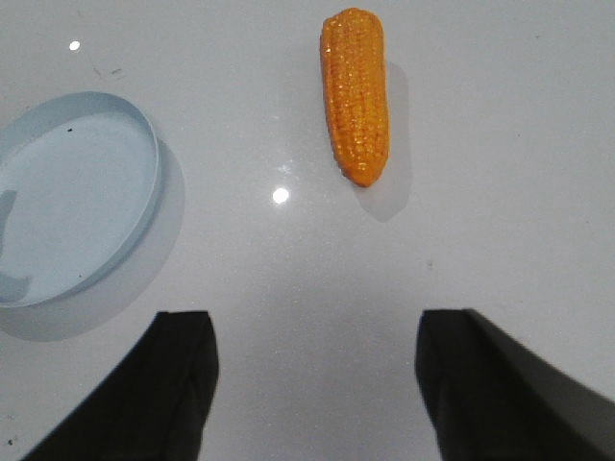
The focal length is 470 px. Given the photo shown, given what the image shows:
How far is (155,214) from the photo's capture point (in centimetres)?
35.3

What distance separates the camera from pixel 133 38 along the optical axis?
447 mm

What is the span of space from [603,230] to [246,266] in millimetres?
216

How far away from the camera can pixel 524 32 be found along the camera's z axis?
345 millimetres

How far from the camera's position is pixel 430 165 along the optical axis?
1.037 ft

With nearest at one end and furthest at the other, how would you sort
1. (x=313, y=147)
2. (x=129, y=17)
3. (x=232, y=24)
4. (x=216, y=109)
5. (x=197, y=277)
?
(x=197, y=277) → (x=313, y=147) → (x=216, y=109) → (x=232, y=24) → (x=129, y=17)

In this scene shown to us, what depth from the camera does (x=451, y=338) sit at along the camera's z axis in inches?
3.91

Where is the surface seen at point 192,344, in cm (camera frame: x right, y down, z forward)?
(-2.3, 2.6, 9.8)

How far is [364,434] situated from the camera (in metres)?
0.257

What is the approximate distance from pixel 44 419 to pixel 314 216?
0.710 feet

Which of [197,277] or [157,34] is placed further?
[157,34]

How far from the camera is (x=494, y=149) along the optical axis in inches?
12.22

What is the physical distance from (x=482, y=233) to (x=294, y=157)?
0.458 ft

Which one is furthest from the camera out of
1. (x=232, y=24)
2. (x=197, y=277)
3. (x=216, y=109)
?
(x=232, y=24)

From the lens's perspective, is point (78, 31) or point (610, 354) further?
point (78, 31)

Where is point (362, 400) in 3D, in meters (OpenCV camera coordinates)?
(0.032, 0.101, 0.265)

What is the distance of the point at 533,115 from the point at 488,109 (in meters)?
0.028

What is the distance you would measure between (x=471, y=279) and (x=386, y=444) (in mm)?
103

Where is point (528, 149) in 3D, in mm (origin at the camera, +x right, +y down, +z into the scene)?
(144, -45, 305)

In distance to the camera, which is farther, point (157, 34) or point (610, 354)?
point (157, 34)

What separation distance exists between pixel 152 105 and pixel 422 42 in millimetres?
225

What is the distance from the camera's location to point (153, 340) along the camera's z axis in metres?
0.100

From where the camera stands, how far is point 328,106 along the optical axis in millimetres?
315
